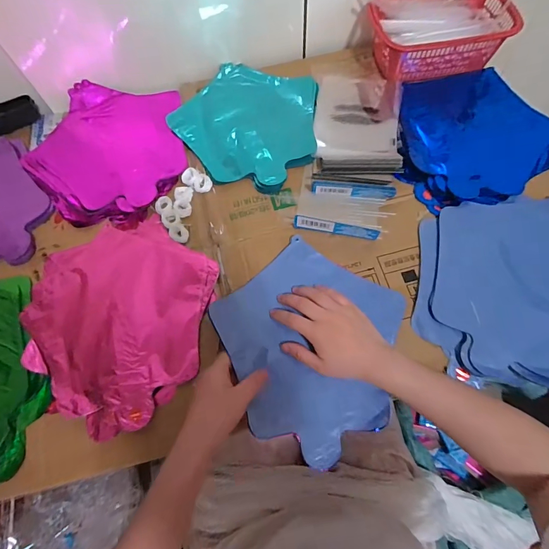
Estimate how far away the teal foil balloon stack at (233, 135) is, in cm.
56.0
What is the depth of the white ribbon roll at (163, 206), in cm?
51.1
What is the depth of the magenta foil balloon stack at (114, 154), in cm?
55.2
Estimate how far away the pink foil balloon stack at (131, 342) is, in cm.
45.4
